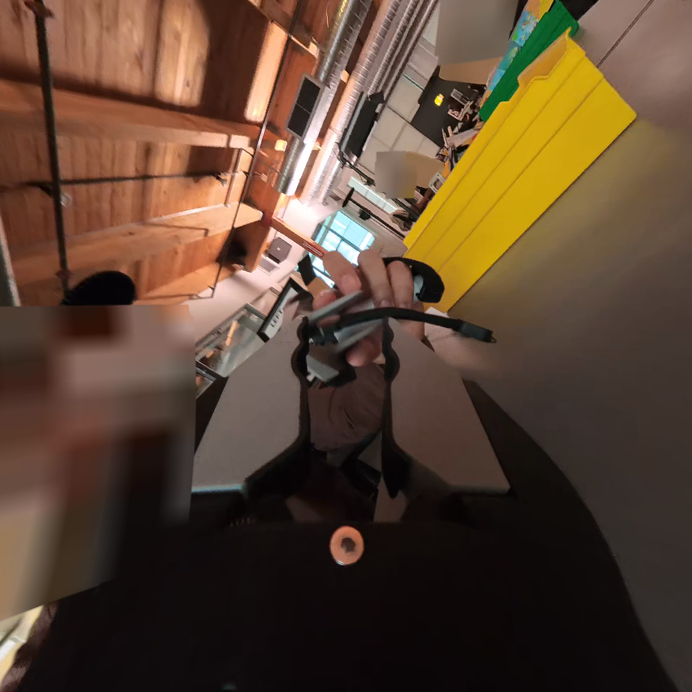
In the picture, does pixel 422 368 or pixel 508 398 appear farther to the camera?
pixel 508 398

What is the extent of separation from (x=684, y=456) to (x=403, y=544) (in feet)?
0.43

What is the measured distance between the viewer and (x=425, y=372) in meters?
0.10

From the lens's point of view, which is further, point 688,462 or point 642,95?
point 642,95

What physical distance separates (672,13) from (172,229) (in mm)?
4491

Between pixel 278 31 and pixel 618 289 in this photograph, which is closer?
pixel 618 289

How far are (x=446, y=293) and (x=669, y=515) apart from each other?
1.122 feet

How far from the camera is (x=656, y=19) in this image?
37.1 centimetres

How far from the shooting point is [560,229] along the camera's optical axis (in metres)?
0.28

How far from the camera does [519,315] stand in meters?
0.26

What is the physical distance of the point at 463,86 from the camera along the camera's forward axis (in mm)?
4009

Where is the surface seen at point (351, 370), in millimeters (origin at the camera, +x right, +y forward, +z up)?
(5, 249, -21)

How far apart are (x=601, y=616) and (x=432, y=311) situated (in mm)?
456

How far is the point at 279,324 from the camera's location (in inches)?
39.85

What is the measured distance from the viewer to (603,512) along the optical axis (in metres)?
0.12

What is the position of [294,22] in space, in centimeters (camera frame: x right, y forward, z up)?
(-56.0, 316.6, 353.1)

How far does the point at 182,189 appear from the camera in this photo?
12.536 feet
